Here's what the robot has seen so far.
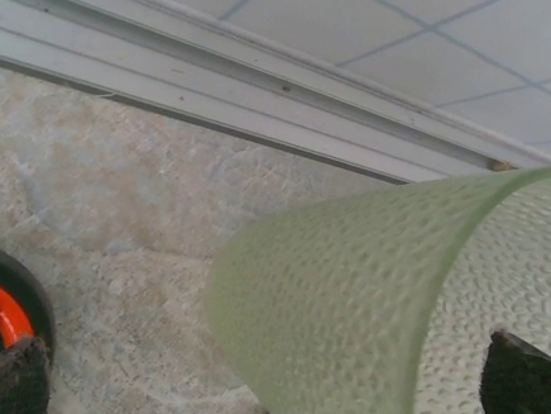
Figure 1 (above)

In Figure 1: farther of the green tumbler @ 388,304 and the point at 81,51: the point at 81,51
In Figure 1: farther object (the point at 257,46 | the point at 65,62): the point at 257,46
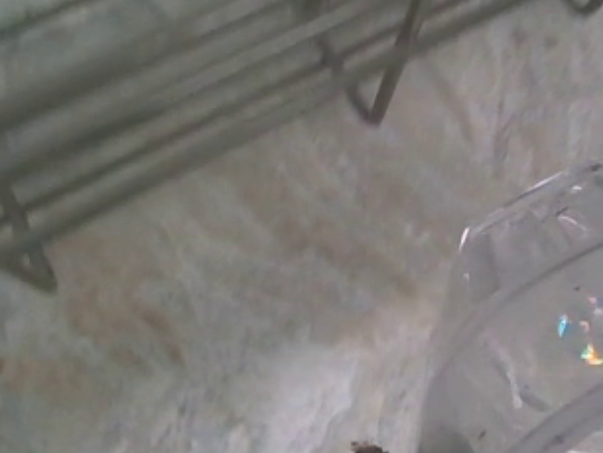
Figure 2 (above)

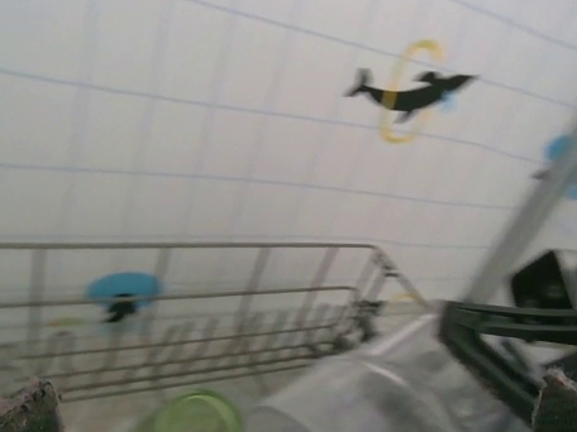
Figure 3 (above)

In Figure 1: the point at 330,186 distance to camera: 0.205m
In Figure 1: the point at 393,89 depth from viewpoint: 0.269m
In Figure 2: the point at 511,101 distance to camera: 0.290m
